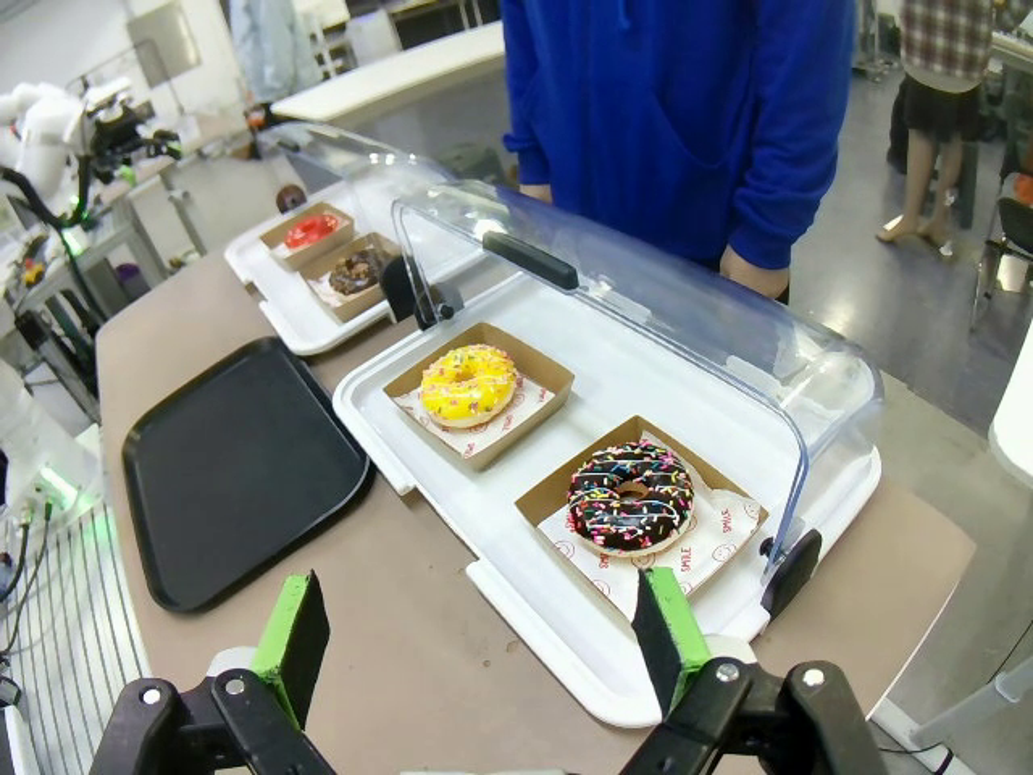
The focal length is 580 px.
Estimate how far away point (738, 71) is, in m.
0.461
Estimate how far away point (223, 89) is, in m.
4.028
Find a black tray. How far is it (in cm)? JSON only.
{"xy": [242, 464], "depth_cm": 58.2}
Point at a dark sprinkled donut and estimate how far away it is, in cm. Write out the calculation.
Location: (630, 496)
Endpoints: (568, 498), (693, 498)
Apparent size = 693 - 568 = 125 px
Real size ≈ 9.3 cm
Distance = focal length · real size / apparent size = 580 · 9.3 / 125 = 43.2 cm
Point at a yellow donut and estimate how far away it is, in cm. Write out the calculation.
Location: (468, 386)
Endpoints: (421, 400), (516, 371)
Apparent size = √((516 - 421)² + (400 - 371)²) = 99 px
Real size ≈ 9.2 cm
Distance = focal length · real size / apparent size = 580 · 9.2 / 99 = 53.9 cm
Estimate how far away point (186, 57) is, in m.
3.678
